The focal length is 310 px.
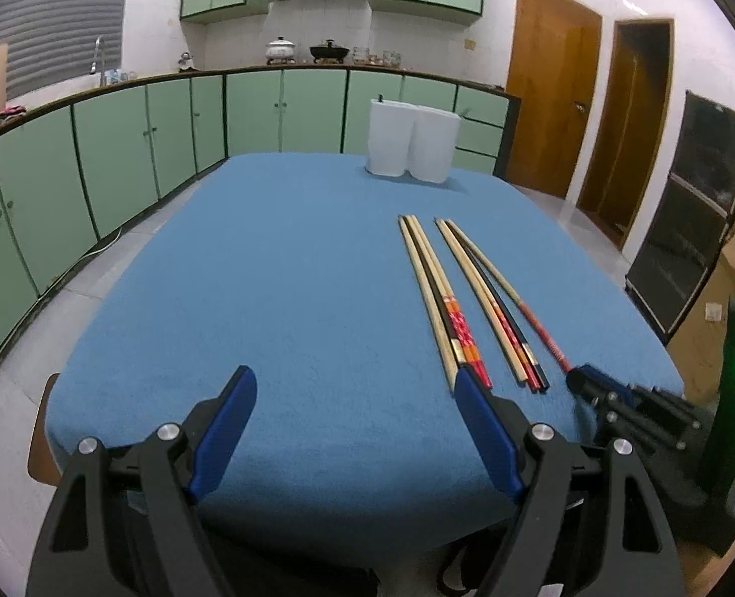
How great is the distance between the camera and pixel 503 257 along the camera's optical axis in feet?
1.05

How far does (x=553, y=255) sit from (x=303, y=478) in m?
0.38

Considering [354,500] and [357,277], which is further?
[357,277]

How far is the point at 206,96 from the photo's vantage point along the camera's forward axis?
5.148ft

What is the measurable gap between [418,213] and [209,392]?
1.035 feet

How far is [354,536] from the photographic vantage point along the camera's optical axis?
0.11 metres

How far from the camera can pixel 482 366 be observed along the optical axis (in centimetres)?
19.0

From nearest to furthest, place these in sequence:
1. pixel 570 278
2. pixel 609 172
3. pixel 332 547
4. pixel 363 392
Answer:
pixel 332 547 < pixel 363 392 < pixel 570 278 < pixel 609 172

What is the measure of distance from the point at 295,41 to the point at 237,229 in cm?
266.7

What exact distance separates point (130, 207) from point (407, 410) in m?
1.71

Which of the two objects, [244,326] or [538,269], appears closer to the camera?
[244,326]

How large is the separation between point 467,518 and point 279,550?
0.09 m

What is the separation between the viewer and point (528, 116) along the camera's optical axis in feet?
6.92

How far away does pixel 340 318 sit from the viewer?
220 mm

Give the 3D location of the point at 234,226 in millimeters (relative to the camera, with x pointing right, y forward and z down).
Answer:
(-145, 309, -78)

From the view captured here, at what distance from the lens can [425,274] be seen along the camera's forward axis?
0.27 m

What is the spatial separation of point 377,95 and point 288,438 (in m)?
2.16

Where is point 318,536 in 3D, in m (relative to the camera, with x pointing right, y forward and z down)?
(-0.021, 0.109, 0.109)

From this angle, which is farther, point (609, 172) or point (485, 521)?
point (609, 172)

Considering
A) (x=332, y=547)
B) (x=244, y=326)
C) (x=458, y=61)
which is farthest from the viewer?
(x=458, y=61)

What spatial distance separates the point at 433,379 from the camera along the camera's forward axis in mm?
187

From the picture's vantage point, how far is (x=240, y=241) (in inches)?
11.26

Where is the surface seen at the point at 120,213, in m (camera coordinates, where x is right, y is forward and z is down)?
(-1.237, 1.139, -0.422)
